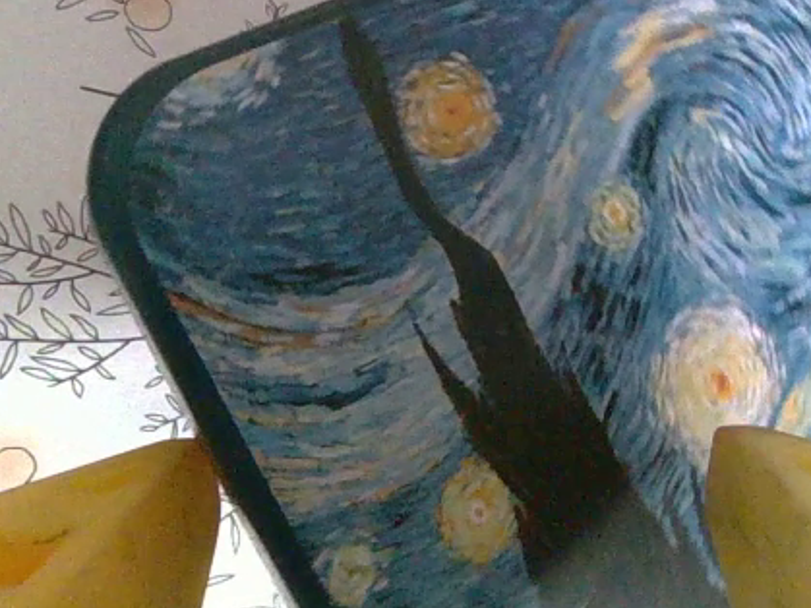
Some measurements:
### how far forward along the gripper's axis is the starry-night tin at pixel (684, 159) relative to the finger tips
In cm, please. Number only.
2.8

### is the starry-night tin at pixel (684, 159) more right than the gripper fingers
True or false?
true

